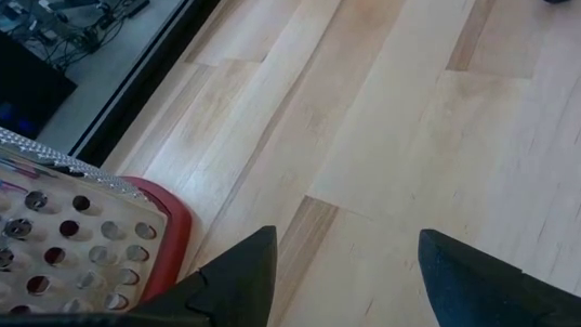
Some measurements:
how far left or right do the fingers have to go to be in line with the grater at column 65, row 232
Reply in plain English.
123 millimeters left.
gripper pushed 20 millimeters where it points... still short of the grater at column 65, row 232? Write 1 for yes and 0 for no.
1
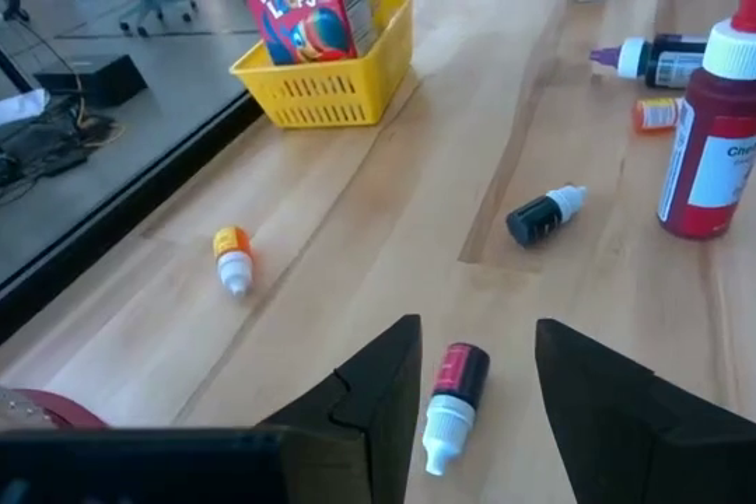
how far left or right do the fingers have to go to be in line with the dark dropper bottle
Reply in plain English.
43 millimeters right.
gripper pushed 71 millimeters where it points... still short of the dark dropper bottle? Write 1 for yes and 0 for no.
1
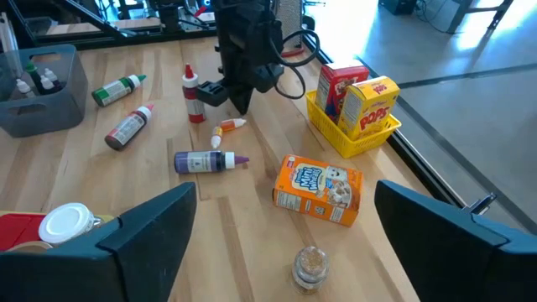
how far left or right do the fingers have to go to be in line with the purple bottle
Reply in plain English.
104 millimeters left.
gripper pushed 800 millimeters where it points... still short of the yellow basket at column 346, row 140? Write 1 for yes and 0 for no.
0
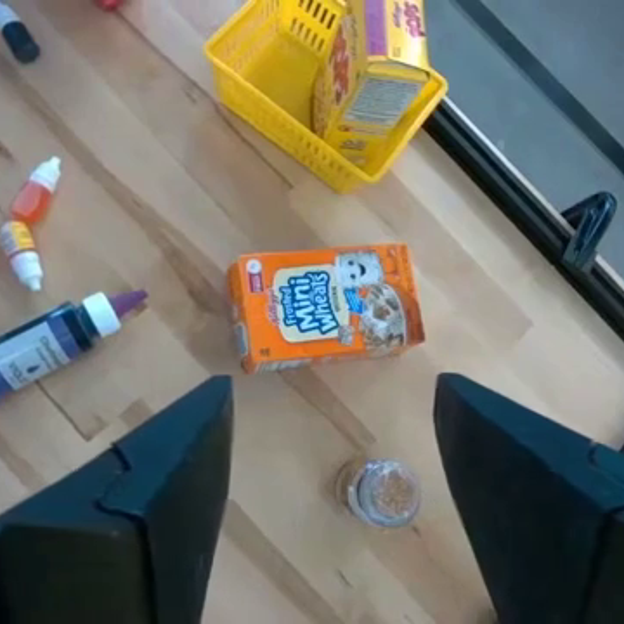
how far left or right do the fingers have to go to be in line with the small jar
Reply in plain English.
42 millimeters right.
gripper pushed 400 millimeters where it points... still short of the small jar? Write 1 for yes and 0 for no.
0
